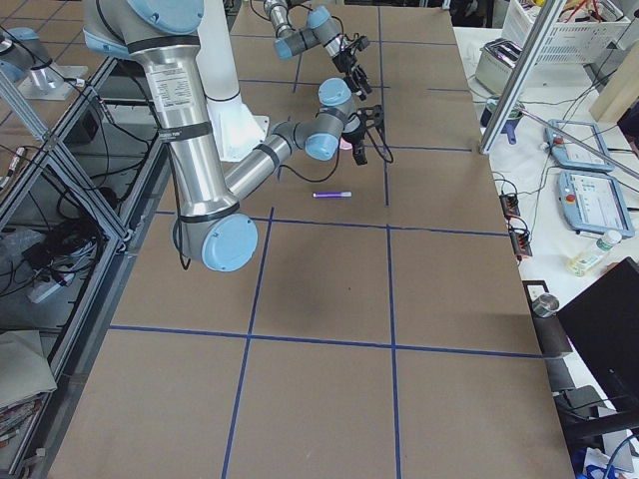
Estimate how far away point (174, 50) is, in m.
0.579
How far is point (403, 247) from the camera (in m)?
1.193
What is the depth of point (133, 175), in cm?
235.6
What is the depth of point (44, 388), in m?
1.583
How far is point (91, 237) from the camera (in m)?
2.056
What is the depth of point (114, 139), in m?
2.582
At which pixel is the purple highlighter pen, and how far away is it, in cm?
(338, 195), 131.4 cm
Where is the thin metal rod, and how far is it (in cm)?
(622, 168), 149.3 cm
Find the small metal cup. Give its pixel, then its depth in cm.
(546, 305), 109.5 cm
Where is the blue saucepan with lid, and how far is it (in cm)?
(517, 111), 162.9 cm
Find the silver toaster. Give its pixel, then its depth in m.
(497, 59), 1.746 m
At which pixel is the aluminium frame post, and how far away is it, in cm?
(527, 68), 113.3 cm
